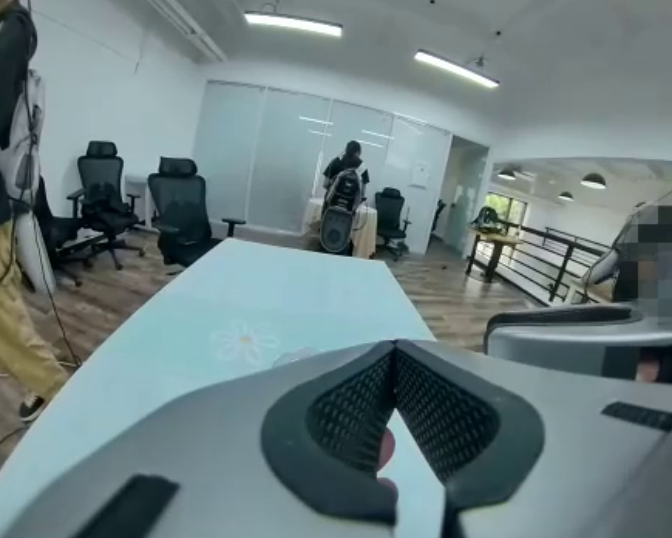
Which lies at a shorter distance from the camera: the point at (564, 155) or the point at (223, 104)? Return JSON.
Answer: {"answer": "point at (564, 155)"}
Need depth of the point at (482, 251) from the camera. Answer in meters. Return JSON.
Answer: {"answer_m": 3.79}
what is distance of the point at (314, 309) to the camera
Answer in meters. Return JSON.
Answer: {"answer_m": 0.69}
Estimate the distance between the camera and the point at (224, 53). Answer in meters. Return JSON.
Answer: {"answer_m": 2.61}
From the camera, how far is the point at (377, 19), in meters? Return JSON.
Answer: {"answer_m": 2.05}
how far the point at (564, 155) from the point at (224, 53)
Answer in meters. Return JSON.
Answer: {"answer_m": 5.34}
